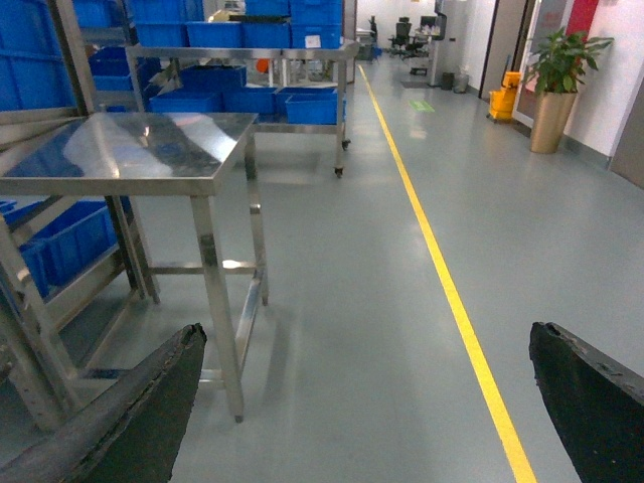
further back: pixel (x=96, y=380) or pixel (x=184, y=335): pixel (x=96, y=380)
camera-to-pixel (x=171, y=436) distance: 84mm
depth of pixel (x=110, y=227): 1635mm
